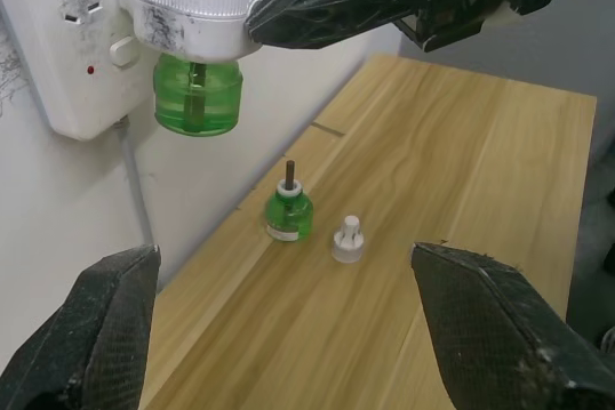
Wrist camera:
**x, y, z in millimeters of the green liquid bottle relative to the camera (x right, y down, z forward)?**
[35, -11, 388]

